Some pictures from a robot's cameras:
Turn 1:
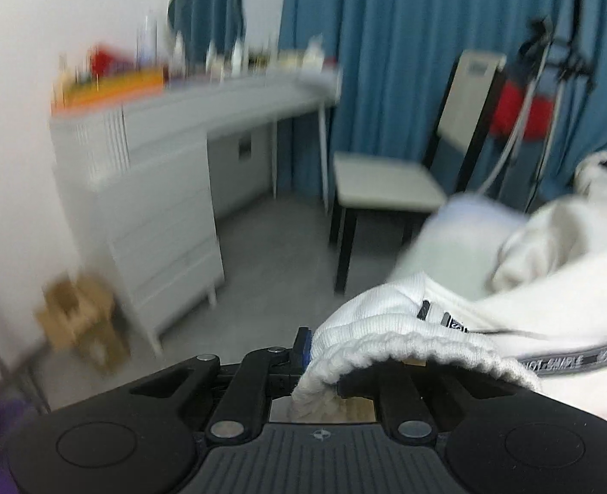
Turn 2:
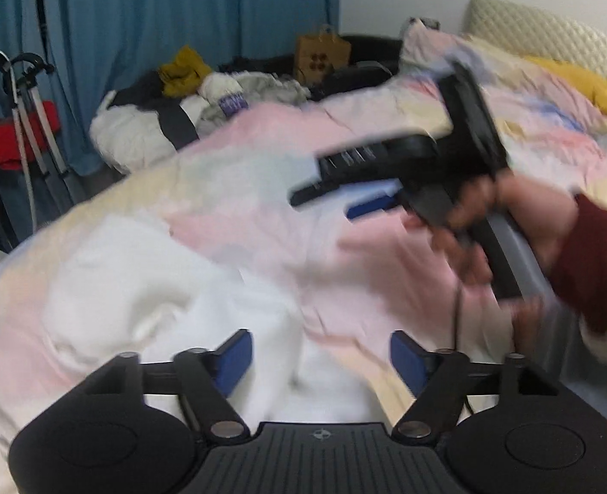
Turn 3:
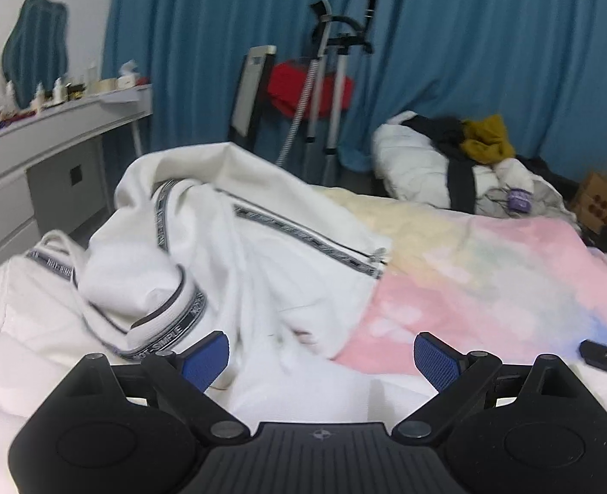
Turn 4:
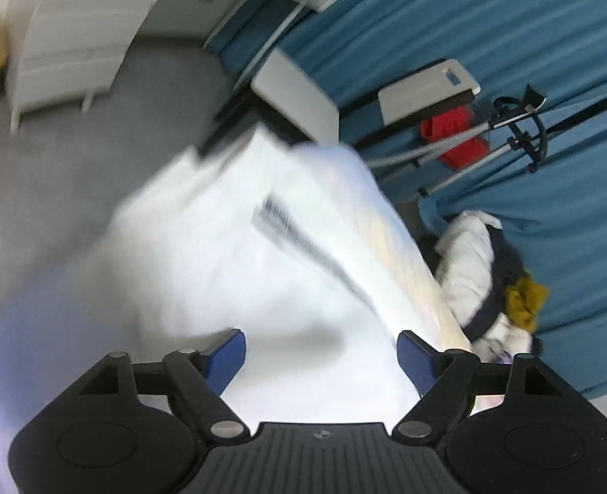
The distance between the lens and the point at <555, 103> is 1004 mm.
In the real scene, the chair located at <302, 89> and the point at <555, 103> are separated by 1140 mm, point to point.
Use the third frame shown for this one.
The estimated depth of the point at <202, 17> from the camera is 1273 mm.
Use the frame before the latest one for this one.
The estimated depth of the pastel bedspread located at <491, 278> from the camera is 427 mm.
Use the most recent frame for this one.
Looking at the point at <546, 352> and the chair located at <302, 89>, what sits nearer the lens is the chair located at <302, 89>.
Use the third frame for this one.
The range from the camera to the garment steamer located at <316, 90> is 1299 mm.
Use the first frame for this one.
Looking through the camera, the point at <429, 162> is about 1288 mm away.
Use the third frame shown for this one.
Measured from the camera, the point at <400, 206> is 583 mm away.
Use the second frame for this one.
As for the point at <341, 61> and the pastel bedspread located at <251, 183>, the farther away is the point at <341, 61>.
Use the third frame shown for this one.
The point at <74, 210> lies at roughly 1506 mm from the camera.
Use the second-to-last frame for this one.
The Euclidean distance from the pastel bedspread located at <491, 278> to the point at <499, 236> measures 138 mm.
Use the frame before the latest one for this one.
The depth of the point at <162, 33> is 1337 mm.
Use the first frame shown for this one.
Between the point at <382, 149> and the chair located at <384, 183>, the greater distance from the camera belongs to the point at <382, 149>.
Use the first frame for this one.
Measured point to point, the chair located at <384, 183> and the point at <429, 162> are 306 mm apart.
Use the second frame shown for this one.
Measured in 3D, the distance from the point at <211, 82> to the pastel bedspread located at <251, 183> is 817 mm.
